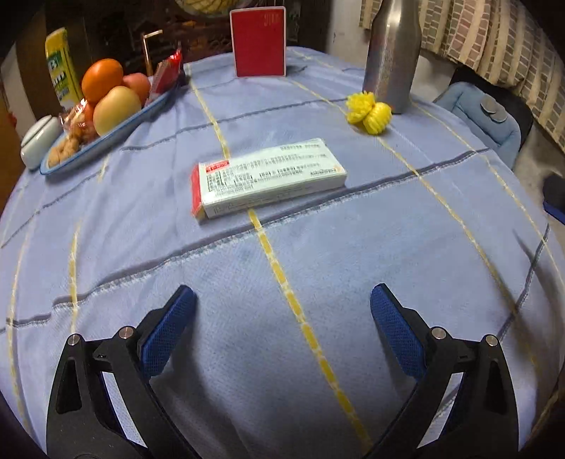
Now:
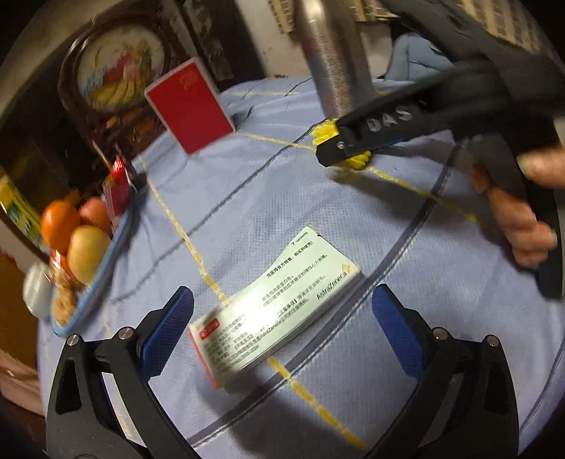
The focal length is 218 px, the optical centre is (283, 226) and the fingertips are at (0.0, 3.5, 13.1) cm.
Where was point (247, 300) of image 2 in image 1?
[258, 156]
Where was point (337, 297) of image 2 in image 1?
[322, 185]
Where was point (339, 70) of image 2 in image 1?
[389, 66]
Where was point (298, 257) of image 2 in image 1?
[306, 148]
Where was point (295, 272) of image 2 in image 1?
[301, 154]
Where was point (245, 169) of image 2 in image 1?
[282, 100]
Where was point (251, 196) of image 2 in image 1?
[281, 116]
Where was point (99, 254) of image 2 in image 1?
[128, 112]
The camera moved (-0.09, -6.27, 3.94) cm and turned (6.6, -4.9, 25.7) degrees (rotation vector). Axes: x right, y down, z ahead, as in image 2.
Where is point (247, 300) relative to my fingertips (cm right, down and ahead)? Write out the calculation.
In image 1: (258, 156)
Lens distortion: small
With the camera's turn undone = (258, 156) rotated by (-6.6, 4.9, -25.7) degrees = (255, 196)
Parallax in y = 196 - 300 = -104 px
Pixels from centre = 196 - 226 = -30 px
Depth = (focal length * move down - pixels from centre * move ahead) / parallax = (218 * (-6.27) - (-30) * 3.94) / (-104) = (-1366.86 - (-118.2)) / (-104) = -1248.66 / (-104) = 12.0 cm
Right of the camera ~ -2.1 cm
Down from the camera ~ 4.3 cm
From the fingertips = (right, down, depth) - fingertips = (-2.1, 4.3, 12.0) - (0.0, 3.5, 13.1) = (-2.1, 0.8, -1.1) cm
Would the fingertips close on that exact spot? maybe
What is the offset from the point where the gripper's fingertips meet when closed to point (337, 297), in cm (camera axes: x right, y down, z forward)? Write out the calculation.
In image 1: (322, 185)
Lens distortion: small
With the camera's turn undone = (322, 185) rotated by (-6.6, 4.9, -25.7) degrees = (324, 193)
Parallax in y = 193 - 297 = -104 px
Pixels from centre = 193 - 226 = -33 px
Depth = (focal length * move down - pixels from centre * move ahead) / parallax = (218 * (-6.27) - (-33) * 3.94) / (-104) = (-1366.86 - (-130.02)) / (-104) = -1236.84 / (-104) = 11.9 cm
Right of the camera ~ 3.2 cm
Down from the camera ~ 4.2 cm
From the fingertips = (right, down, depth) - fingertips = (3.2, 4.2, 11.9) - (0.0, 3.5, 13.1) = (3.2, 0.7, -1.2) cm
Would the fingertips close on that exact spot? maybe
